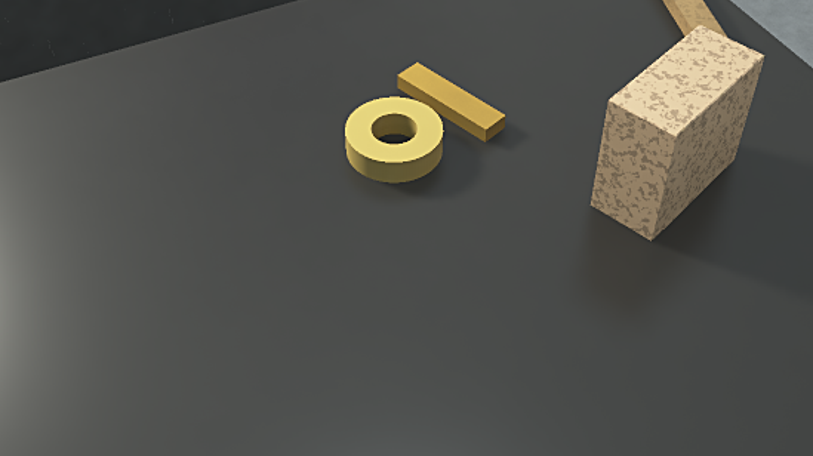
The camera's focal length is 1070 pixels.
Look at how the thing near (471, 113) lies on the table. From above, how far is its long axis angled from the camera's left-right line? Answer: 44 deg.
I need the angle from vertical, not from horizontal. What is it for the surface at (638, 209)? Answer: 0 deg.
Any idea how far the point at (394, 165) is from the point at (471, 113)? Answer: 8.0 cm.
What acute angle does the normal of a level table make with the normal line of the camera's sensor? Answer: 43 deg.
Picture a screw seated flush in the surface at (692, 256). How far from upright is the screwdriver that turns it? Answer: 0 deg.
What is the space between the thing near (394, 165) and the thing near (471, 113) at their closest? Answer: 1.6 cm.
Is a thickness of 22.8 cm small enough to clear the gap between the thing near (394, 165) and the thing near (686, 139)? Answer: Nope.
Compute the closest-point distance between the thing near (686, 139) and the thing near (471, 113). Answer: 9.2 cm.
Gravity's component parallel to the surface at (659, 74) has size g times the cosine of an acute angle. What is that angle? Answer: 90 deg.
